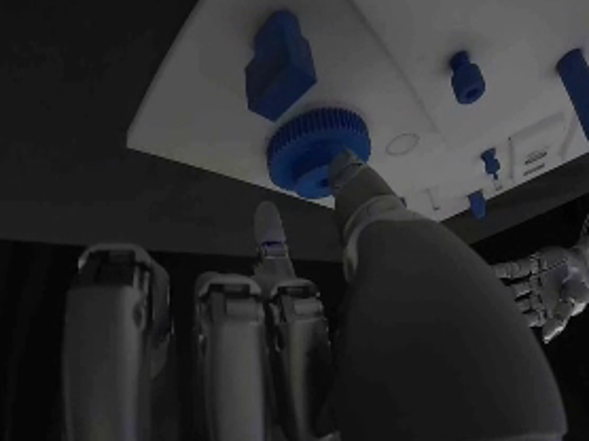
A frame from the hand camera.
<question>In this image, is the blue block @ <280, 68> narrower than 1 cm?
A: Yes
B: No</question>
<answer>B</answer>
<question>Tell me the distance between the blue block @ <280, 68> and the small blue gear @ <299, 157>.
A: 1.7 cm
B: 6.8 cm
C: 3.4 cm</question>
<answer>B</answer>
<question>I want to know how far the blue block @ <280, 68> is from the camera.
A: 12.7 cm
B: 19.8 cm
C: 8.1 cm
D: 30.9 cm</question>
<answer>C</answer>
